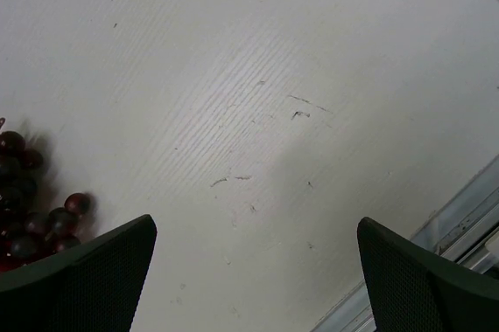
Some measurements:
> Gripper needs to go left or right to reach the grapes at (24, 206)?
left
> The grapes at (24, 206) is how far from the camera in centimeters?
approx. 30.2 centimeters
